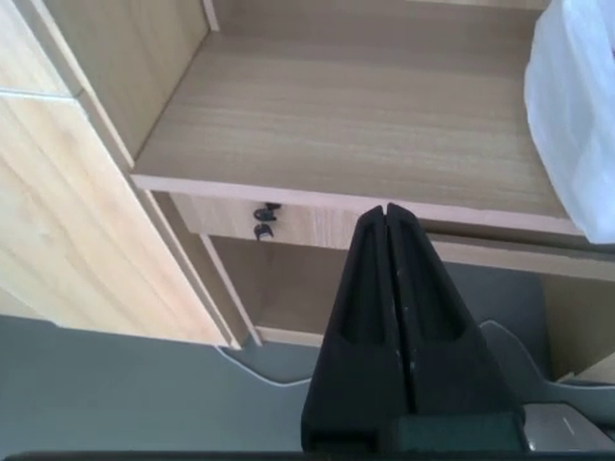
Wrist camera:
depth to pixel (162, 325) - 0.919 metres
estimated depth of pixel (247, 383) - 1.015 metres
closest to lens, pixel (36, 282) or pixel (372, 185) - pixel (372, 185)
pixel (273, 68) observed depth - 0.604 metres
depth of pixel (324, 62) - 0.609 metres
pixel (306, 33) camera distance - 0.655 metres
